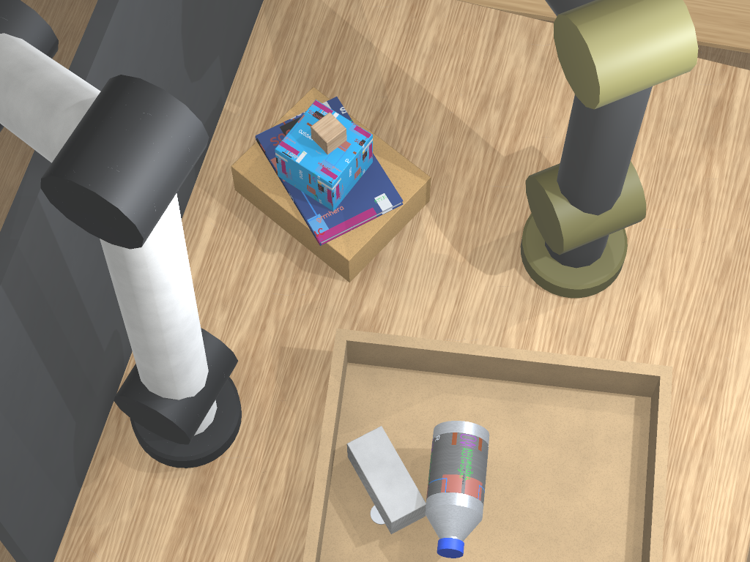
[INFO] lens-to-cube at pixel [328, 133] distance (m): 1.99
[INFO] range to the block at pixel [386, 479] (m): 1.94
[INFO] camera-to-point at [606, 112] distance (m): 1.73
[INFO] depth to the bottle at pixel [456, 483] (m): 1.90
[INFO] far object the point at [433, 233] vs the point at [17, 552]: point at [433, 233]
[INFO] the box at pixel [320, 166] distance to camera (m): 2.01
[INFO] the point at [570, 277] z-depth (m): 2.07
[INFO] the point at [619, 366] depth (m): 1.98
